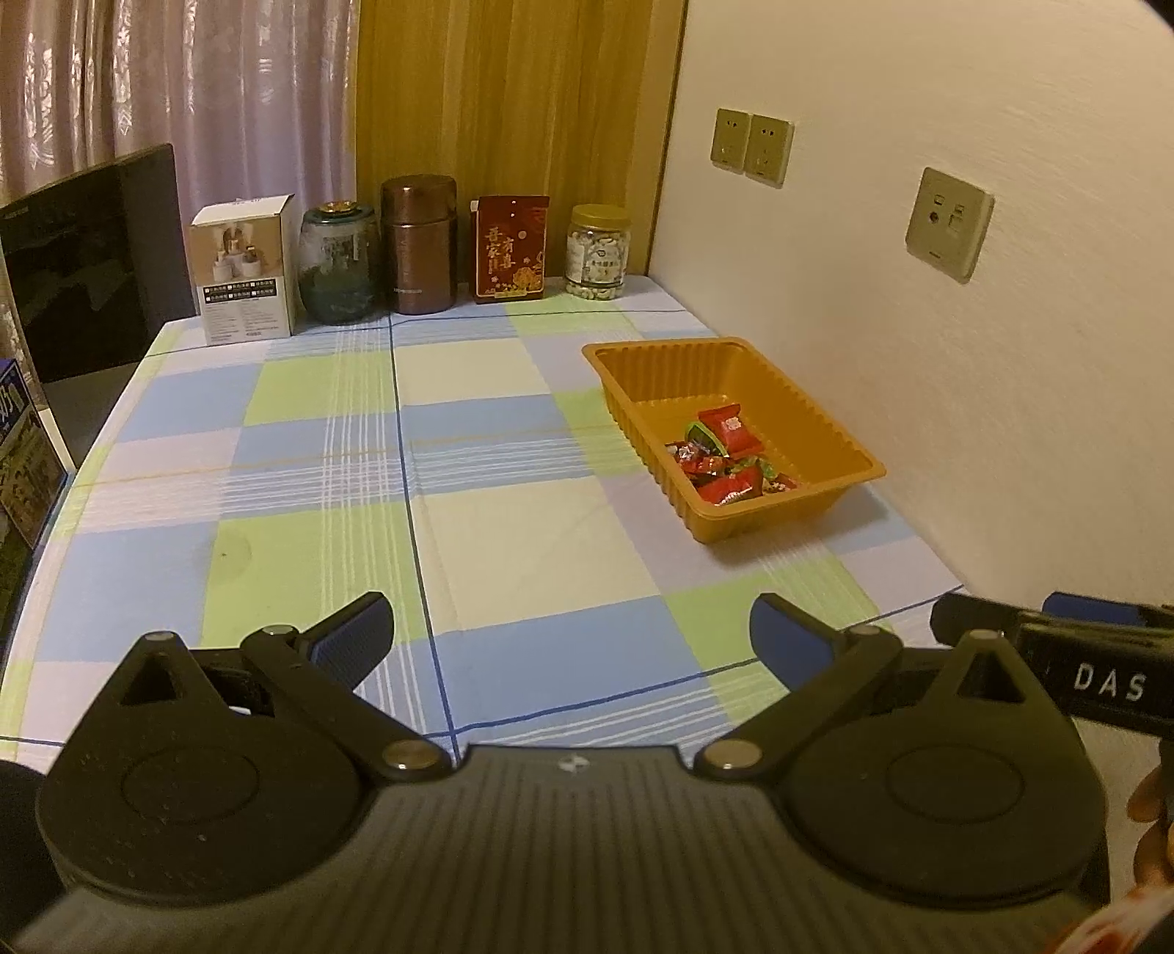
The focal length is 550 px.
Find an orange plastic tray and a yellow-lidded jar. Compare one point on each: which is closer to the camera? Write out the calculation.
Orange plastic tray: pixel (658, 385), depth ≈ 61.2 cm
Yellow-lidded jar: pixel (601, 230), depth ≈ 77.6 cm
Compare the depths: 61.2 < 77.6
Closer: orange plastic tray
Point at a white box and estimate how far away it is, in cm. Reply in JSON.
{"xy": [242, 243], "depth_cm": 57.4}
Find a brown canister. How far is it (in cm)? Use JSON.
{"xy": [417, 203], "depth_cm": 66.4}
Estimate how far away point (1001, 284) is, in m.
0.35
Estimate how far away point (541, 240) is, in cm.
75.9
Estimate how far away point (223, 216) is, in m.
0.55
